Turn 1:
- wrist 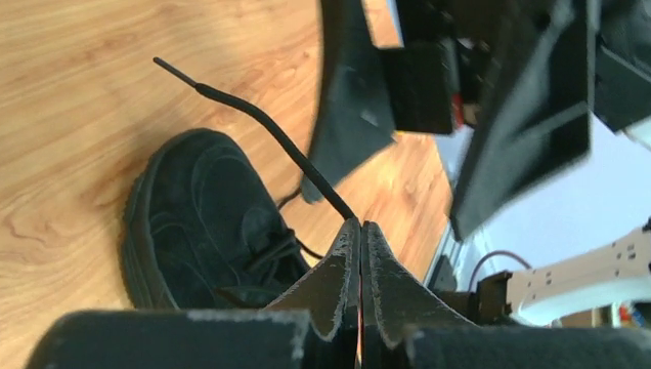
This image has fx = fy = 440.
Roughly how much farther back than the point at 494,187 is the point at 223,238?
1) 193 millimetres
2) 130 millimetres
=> 2
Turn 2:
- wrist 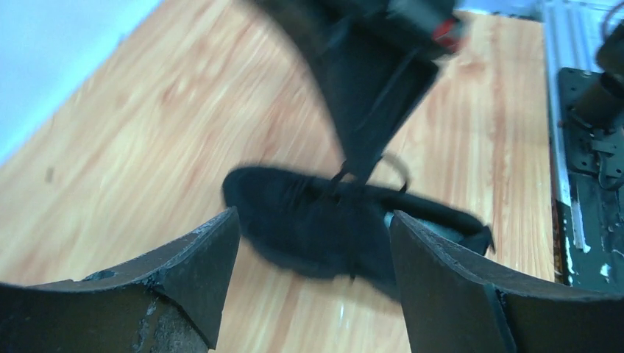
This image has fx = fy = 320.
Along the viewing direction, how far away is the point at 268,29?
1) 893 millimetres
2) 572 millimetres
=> 2
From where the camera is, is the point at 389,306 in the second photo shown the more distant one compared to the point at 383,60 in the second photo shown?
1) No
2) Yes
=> 2
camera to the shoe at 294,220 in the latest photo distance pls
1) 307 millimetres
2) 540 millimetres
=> 1
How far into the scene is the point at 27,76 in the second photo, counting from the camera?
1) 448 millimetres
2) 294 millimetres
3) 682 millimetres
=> 1
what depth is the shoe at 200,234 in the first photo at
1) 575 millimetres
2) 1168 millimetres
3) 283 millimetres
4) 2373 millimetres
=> 3
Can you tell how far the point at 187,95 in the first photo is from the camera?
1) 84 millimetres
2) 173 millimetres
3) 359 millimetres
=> 3
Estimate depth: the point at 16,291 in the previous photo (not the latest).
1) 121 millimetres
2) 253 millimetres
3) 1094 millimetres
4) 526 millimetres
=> 2
